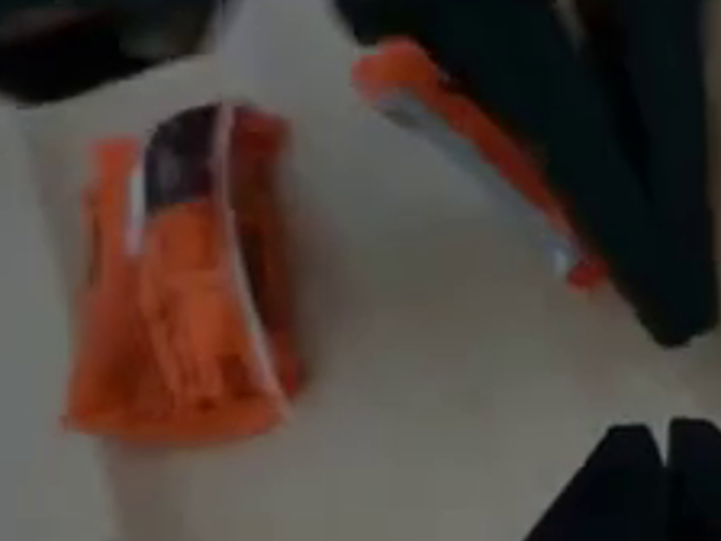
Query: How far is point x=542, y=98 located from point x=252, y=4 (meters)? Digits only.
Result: 0.127
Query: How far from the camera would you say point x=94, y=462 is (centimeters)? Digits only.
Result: 22.6
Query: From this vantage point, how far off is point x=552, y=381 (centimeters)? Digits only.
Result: 18.3
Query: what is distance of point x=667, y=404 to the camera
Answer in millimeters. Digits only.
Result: 171
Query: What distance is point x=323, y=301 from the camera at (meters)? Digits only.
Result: 0.214
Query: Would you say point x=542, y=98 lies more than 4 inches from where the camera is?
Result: yes
